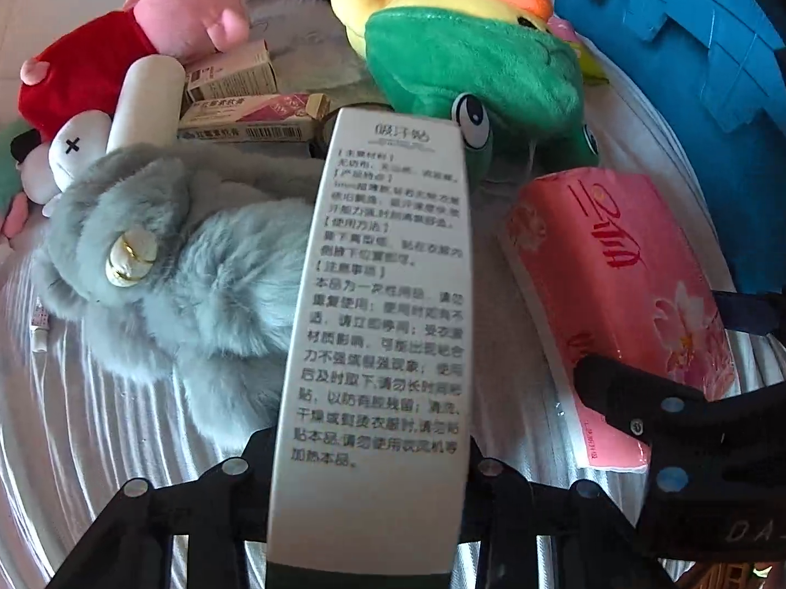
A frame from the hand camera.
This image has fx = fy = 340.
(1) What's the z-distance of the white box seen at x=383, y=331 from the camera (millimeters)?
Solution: Roughly 72 millimeters.
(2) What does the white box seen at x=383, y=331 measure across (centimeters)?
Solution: 4 centimeters or so.
